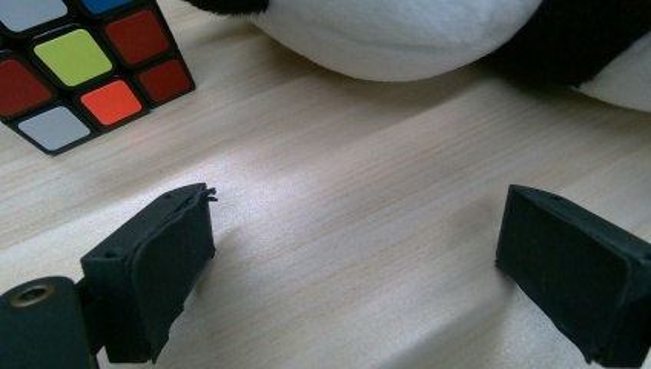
Query: What distance is the panda plush at 429,36 from the camera at?
A. 7.8 centimeters
B. 37.0 centimeters
C. 80.5 centimeters
D. 17.0 centimeters
Result: A.
Query: How far away from the viewer does the puzzle cube at 72,65 sit?
A. 1.0 centimeters
B. 2.2 centimeters
C. 9.6 centimeters
D. 4.6 centimeters
Result: C.
Query: Say how far the puzzle cube at 72,65 is from the panda plush at 429,36.
A. 6.6 centimeters
B. 9.9 centimeters
Result: B.
Query: I need the actual distance from the spot at 648,188 to the spot at 515,108, not the on-screen one.
A. 4.9 centimeters
B. 9.1 centimeters
Result: A.
Query: Farther one, the spot at 29,186 or the spot at 545,299?
A. the spot at 545,299
B. the spot at 29,186
Result: B.
Query: Figure out whether the spot at 515,108 or the spot at 149,303 is nearer the camera.
A. the spot at 515,108
B. the spot at 149,303
Result: B.
